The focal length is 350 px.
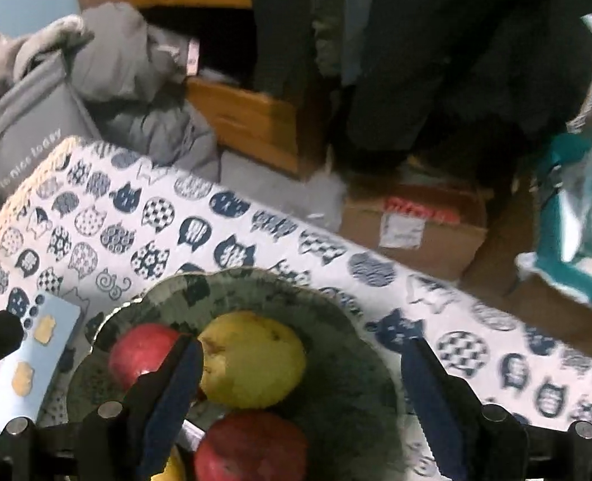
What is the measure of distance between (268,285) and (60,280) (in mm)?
232

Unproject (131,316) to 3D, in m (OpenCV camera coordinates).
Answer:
(-0.129, 0.058, 0.243)

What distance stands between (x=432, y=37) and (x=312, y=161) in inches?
19.90

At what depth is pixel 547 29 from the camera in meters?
0.26

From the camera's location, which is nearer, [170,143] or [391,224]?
[391,224]

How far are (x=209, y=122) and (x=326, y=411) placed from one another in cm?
77.0

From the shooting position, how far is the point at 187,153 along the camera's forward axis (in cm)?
79.1

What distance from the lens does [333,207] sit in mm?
789

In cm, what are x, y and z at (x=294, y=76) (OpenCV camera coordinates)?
(-0.2, -24.2, 47.0)

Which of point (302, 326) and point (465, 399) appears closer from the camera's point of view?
point (465, 399)

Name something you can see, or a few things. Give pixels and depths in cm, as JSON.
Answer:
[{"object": "table", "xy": [259, 240], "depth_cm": 29.9}, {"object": "dark bowl", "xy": [359, 357], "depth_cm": 24.7}]

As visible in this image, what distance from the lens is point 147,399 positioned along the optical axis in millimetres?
75

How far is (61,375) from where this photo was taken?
25.4 cm

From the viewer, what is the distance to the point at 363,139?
0.44 m

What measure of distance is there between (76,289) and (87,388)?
0.415 feet

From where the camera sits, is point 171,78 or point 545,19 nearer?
point 545,19

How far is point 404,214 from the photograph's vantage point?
0.57m

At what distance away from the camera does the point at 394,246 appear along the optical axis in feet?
2.03
